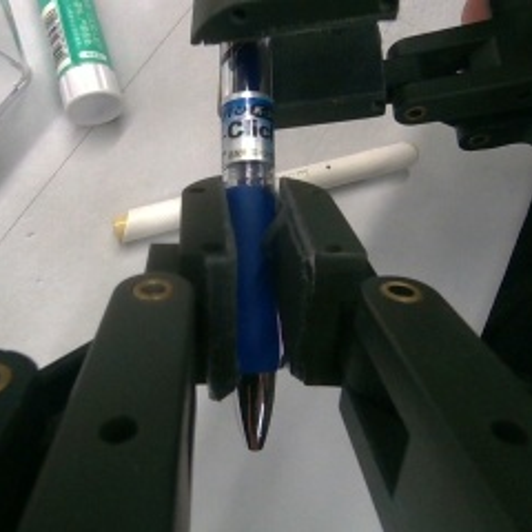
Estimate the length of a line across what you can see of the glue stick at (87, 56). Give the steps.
Real span: about 2.2 cm
Edge pixels: (56, 65), (107, 52)
Apparent span = sqrt((107 - 56)^2 + (65 - 52)^2) = 53 px
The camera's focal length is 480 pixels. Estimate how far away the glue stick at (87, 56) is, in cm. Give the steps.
Distance from the camera = focal length * real span / apparent span = 480 * 2.2 / 53 = 19.9 cm
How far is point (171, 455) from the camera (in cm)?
5.1
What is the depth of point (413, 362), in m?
0.064
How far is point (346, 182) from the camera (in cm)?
22.3
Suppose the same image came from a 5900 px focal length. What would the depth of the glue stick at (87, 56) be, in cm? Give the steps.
Distance from the camera = focal length * real span / apparent span = 5900 * 2.2 / 53 = 244.9 cm
